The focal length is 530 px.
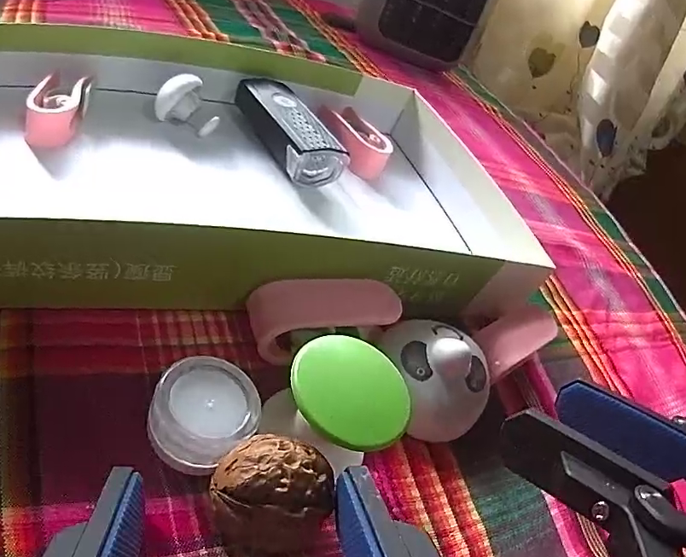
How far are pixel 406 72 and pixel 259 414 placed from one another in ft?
1.34

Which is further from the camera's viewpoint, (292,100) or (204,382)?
(292,100)

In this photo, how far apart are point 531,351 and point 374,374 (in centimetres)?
8.4

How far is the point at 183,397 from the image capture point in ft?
0.40

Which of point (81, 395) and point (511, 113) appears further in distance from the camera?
point (511, 113)

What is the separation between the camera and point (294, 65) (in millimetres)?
262

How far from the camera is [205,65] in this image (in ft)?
0.80

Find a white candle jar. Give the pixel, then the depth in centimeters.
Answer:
(206,413), 12.0 centimeters

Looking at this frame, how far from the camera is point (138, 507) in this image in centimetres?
10.4

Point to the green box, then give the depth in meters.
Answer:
[197,270], 0.145 meters

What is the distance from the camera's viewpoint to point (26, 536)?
93 millimetres

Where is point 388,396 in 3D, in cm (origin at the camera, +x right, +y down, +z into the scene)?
(1.2, 3.0, 13.3)

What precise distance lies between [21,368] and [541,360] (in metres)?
0.21

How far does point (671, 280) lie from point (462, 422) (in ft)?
3.32

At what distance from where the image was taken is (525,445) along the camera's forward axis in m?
0.14

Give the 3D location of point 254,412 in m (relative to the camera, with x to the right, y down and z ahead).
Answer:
(-0.022, 0.033, 0.126)

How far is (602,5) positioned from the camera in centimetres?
64.7

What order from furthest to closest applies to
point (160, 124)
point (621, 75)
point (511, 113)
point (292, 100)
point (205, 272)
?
point (621, 75) → point (511, 113) → point (292, 100) → point (160, 124) → point (205, 272)

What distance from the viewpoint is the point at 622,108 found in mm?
608

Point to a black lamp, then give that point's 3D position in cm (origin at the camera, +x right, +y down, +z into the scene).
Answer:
[289,129], at (-2.2, -6.6, 22.6)

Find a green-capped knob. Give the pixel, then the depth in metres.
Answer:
[351,389], 0.129 metres

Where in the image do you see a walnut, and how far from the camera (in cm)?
[274,492], 10.3 cm
